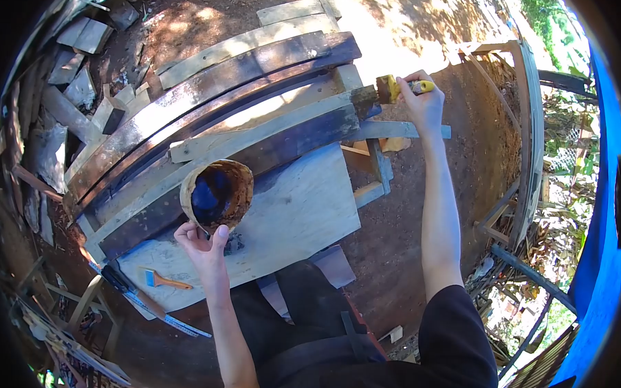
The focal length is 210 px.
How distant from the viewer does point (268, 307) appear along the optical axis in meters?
0.580

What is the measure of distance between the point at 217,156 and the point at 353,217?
406mm

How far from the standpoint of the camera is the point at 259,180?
0.488 m

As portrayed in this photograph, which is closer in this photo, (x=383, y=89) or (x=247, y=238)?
(x=383, y=89)

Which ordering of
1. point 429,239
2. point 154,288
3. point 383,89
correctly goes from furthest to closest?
point 154,288 > point 383,89 > point 429,239

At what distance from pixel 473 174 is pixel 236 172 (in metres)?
2.493

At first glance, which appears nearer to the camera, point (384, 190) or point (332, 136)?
point (332, 136)

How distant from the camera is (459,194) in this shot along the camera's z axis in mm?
1907

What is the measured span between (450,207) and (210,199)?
0.474m

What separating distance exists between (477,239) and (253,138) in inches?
126.45

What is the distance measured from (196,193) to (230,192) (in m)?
0.081

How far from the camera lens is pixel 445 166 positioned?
344 millimetres

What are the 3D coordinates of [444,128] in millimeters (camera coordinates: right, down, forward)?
(456, -226, 592)

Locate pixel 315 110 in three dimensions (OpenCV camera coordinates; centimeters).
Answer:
(1.1, -18.5, 44.3)

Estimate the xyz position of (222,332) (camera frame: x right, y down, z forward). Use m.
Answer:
(-0.170, 0.267, 0.317)

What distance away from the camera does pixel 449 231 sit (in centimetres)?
33.3

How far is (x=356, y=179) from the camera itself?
1.355 m

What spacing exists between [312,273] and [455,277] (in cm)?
41.2

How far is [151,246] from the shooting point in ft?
1.449

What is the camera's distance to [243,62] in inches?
14.15

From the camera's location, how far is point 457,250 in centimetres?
32.6

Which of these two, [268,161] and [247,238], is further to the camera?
[247,238]

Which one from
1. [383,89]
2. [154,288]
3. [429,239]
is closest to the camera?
[429,239]
